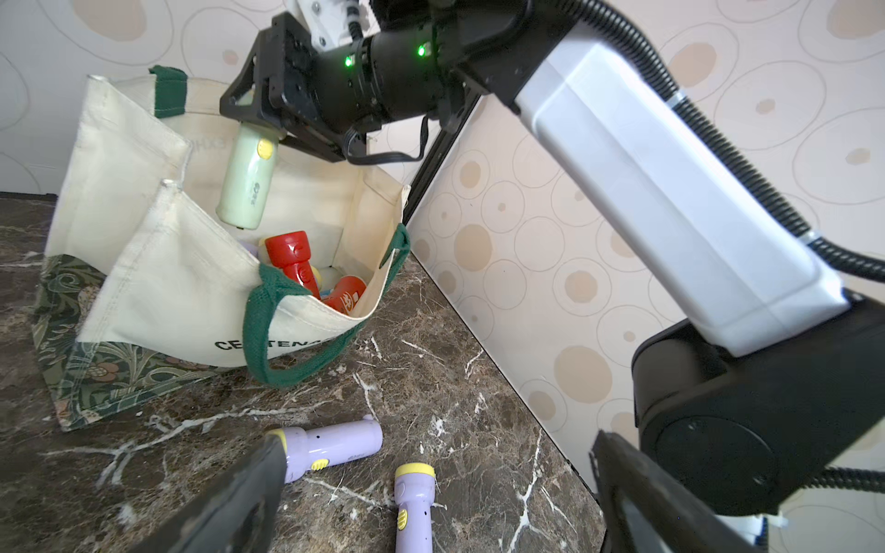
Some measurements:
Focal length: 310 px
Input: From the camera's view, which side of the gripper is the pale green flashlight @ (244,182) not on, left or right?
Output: right
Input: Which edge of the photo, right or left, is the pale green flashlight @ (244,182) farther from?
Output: right
